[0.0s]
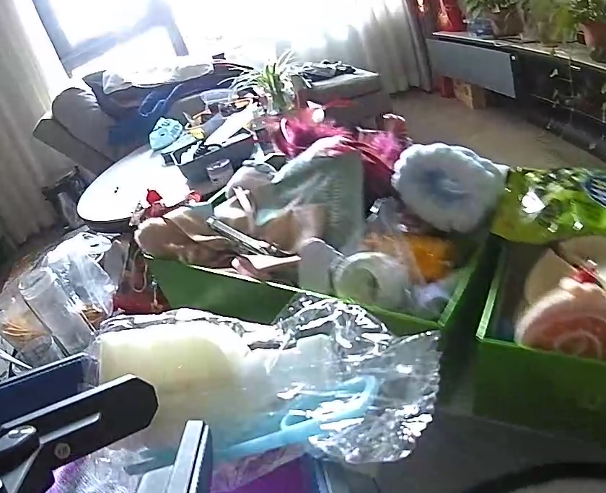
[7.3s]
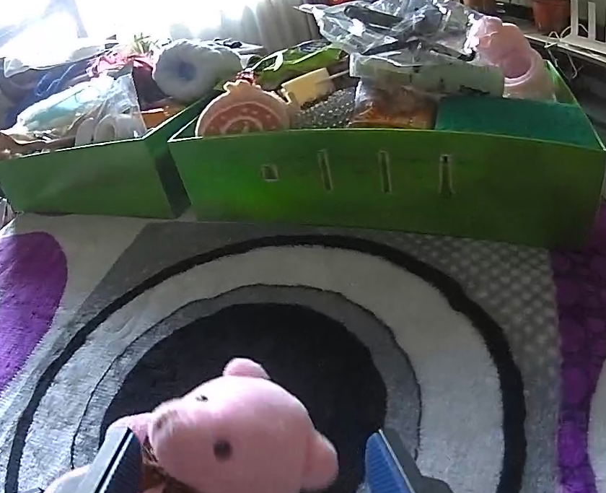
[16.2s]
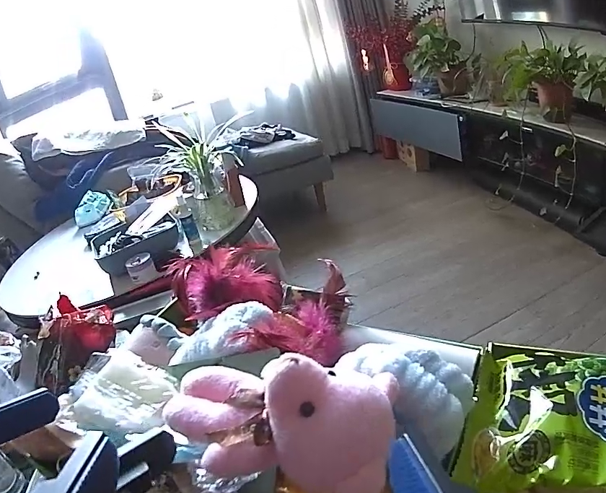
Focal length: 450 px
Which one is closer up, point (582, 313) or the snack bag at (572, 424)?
The snack bag at (572, 424)
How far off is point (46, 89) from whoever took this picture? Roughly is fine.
7 ft
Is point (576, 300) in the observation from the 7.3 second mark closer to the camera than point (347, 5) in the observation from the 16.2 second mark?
Yes
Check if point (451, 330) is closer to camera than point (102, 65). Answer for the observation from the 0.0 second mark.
Yes
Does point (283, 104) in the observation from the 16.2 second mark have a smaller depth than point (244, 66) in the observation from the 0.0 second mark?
No
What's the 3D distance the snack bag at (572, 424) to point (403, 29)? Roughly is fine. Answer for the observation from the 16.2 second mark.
7 ft
